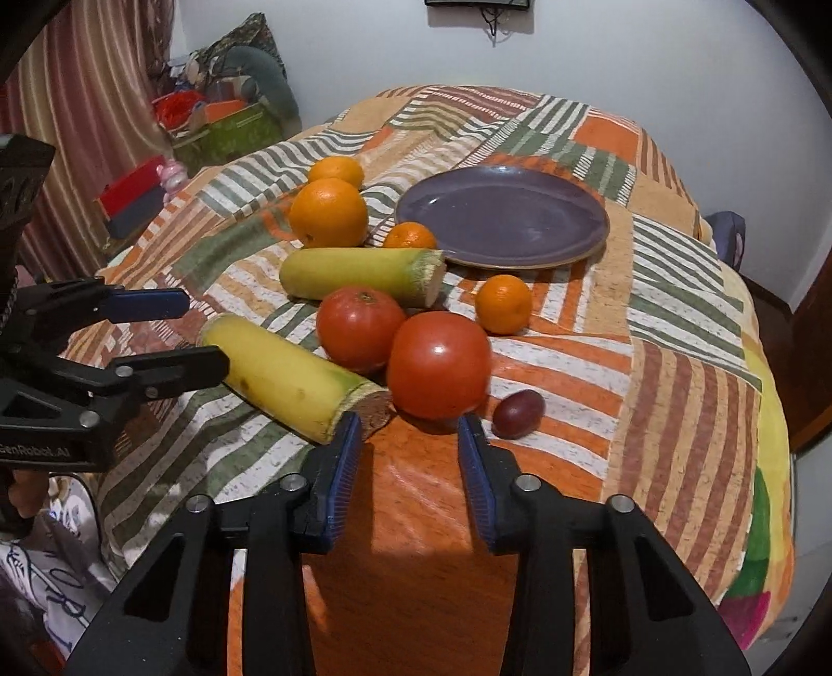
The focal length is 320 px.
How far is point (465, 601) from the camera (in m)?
0.087
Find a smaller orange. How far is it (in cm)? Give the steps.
Position in the image: (504, 299)
Opposite edges: (503, 274), (503, 334)
Span in pixels = 334 - 274 = 60 px
Physical span ≈ 3.4 cm
Depth = focal length · physical span / span in pixels = 320 · 3.4 / 60 = 18.1 cm
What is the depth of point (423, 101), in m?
0.455
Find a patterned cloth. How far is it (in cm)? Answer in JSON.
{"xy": [639, 348], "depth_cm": 15.1}
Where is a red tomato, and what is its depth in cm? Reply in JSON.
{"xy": [359, 320], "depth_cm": 14.9}
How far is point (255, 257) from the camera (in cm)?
25.9
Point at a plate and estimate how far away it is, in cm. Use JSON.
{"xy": [489, 217], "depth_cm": 26.2}
